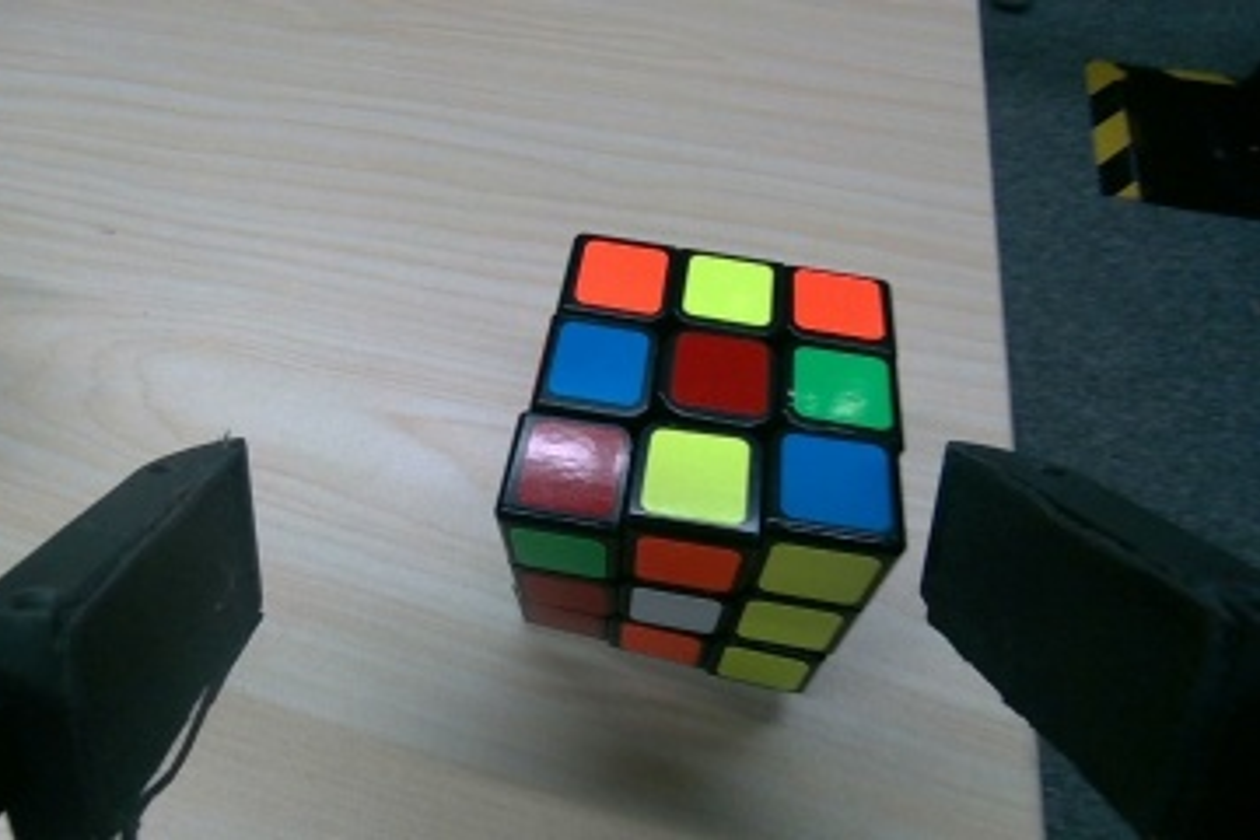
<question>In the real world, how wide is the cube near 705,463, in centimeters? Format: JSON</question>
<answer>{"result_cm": 5.4}</answer>
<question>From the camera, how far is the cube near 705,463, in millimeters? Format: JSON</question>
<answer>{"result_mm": 110}</answer>
